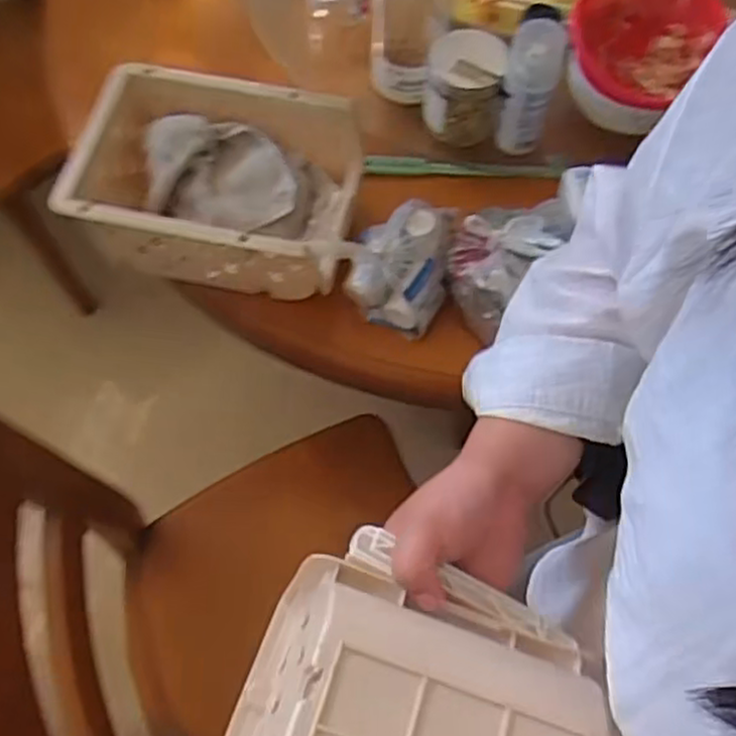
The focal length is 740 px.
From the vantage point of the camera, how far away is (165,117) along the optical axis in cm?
81.6

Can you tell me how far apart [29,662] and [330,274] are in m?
0.50

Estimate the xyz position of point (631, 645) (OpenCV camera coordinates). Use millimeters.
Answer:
(121, 128, 333)

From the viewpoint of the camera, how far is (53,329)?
2215 mm

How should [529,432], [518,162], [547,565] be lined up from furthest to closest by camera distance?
[518,162] → [547,565] → [529,432]

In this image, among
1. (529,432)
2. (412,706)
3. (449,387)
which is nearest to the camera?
(412,706)

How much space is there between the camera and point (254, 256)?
72.7 cm

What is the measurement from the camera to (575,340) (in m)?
0.46

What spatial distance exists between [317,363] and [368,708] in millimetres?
505

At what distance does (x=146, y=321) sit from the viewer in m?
2.31

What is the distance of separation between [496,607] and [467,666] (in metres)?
0.07

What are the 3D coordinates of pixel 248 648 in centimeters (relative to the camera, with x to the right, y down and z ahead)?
(-15.7, 37.2, 95.3)

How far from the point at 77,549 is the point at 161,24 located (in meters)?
0.71

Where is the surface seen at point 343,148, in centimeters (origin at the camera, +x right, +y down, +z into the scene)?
(-2.7, -23.8, 84.1)

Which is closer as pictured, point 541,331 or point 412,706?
point 412,706

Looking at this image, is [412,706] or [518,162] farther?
[518,162]

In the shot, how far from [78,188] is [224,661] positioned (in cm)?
60.4

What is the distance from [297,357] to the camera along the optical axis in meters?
0.83

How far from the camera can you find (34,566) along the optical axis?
0.80 m

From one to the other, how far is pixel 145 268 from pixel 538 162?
0.47m

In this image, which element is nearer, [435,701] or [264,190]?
[435,701]

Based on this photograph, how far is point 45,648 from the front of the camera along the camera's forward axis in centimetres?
75.6

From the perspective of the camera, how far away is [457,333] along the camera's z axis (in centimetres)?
78.8
